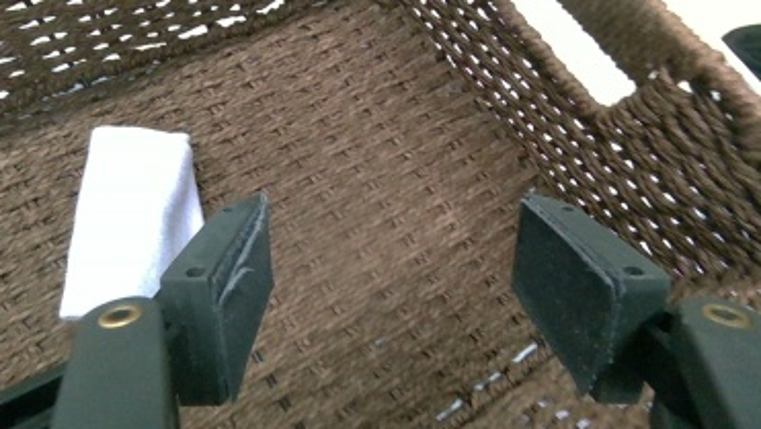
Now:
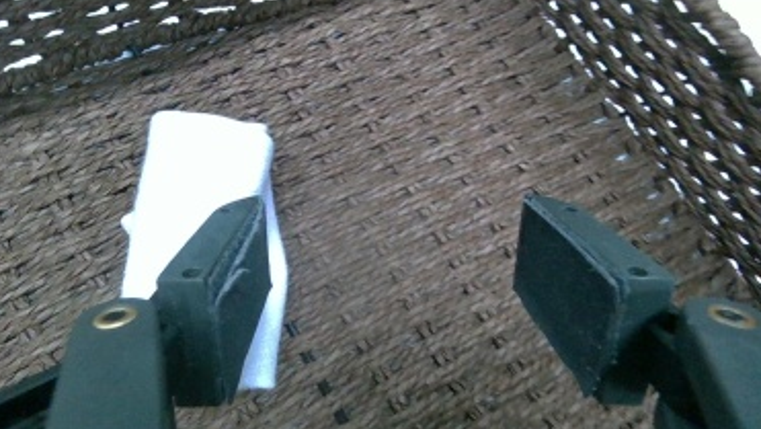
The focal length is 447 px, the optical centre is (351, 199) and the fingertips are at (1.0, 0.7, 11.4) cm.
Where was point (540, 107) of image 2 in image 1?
[421, 107]
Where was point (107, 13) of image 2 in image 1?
[58, 55]
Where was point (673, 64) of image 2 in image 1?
[510, 66]
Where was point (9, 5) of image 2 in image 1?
out of view
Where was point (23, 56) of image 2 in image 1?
out of view
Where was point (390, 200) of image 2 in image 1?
[296, 188]
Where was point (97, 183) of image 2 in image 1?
[57, 188]
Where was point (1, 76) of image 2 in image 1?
out of view
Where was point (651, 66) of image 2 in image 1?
[498, 69]
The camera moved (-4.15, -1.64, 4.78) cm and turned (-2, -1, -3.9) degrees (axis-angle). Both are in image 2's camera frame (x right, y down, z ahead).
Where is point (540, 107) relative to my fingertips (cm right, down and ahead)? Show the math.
In image 1: (421, 107)
Lens distortion: small
Corrected for the turn = (421, 107) rotated by (2, 1, 3.9) degrees = (436, 96)
Disparity in x = 436 - 540 = -104 px
Pixels from centre = 436 - 351 = 85 px
Depth = (focal length * move right - pixels from centre * move ahead) / disparity = (447 * (-4.15) - 85 * 4.78) / (-104) = (-1855.05 - 406.3) / (-104) = -2261.35 / (-104) = 21.7 cm
Right of the camera = (x - centre x) * depth / focal length = (540 - 351) * 21.7 / 447 = 9.2 cm
Down from the camera = (y - centre y) * depth / focal length = (107 - 199) * 21.7 / 447 = -4.5 cm
Offset = (right, down, depth) - fingertips = (9.2, -4.5, 21.7) - (1.0, 0.7, 11.4) = (8.2, -5.2, 10.3) cm
If I closed now, would that point be between the fingertips? no
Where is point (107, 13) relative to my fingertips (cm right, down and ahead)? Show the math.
In image 1: (58, 55)
Lens distortion: small
Corrected for the turn = (58, 55) rotated by (2, 1, 3.9) degrees = (76, 20)
Disparity in x = 76 - 107 = -31 px
Pixels from centre = 76 - 351 = -275 px
Depth = (focal length * move right - pixels from centre * move ahead) / disparity = (447 * (-4.15) - (-275) * 4.78) / (-31) = (-1855.05 - (-1314.5)) / (-31) = -540.55 / (-31) = 17.4 cm
Right of the camera = (x - centre x) * depth / focal length = (107 - 351) * 17.4 / 447 = -9.5 cm
Down from the camera = (y - centre y) * depth / focal length = (13 - 199) * 17.4 / 447 = -7.2 cm
Offset = (right, down, depth) - fingertips = (-9.5, -7.2, 17.4) - (1.0, 0.7, 11.4) = (-10.5, -7.9, 6.0) cm
If I closed now, would that point be between the fingertips? no
